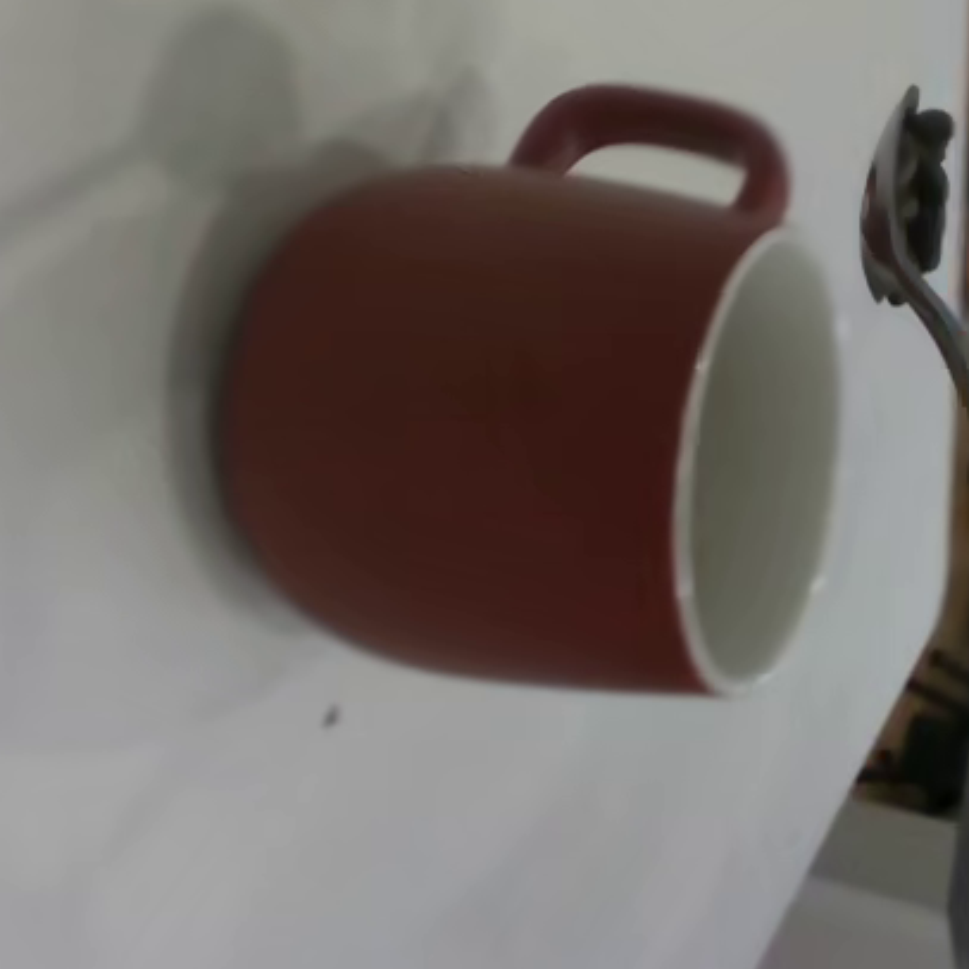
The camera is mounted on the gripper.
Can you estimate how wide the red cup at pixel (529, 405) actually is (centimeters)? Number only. 11.4
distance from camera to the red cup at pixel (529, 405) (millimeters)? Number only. 218
